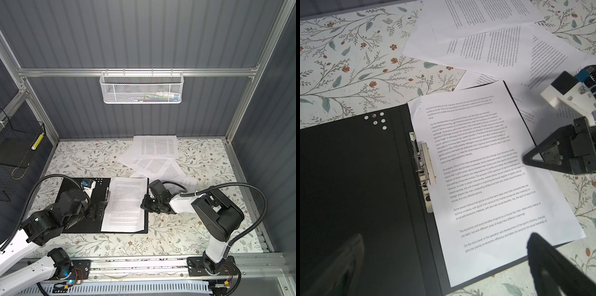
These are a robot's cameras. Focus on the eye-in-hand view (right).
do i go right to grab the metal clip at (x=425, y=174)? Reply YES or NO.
NO.
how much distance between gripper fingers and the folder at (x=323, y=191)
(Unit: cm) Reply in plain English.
My estimate: 27.0 cm.
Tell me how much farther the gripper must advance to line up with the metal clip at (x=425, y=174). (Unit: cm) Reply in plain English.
17.0 cm.
